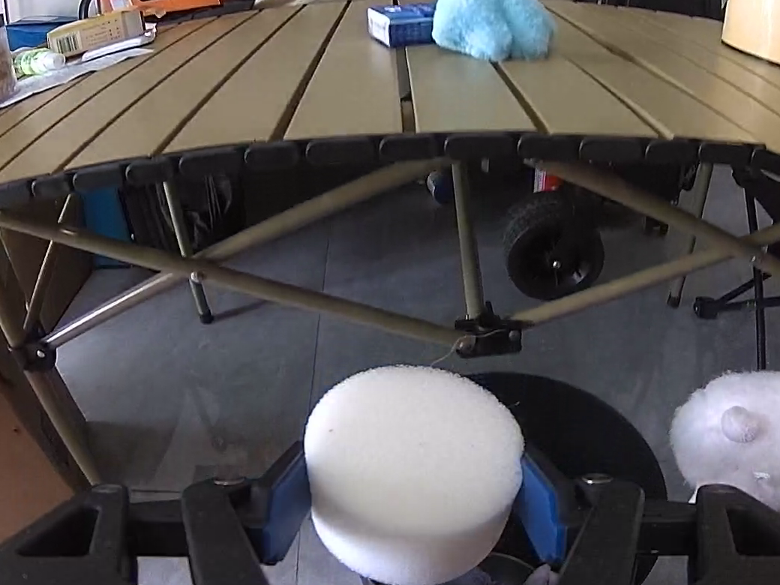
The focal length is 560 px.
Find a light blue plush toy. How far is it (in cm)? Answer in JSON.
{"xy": [487, 17], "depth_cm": 33.6}
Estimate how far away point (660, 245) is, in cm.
108.8
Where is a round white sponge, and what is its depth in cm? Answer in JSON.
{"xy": [412, 454], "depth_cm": 12.4}
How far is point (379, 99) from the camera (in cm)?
27.9
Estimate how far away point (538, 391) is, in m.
0.43
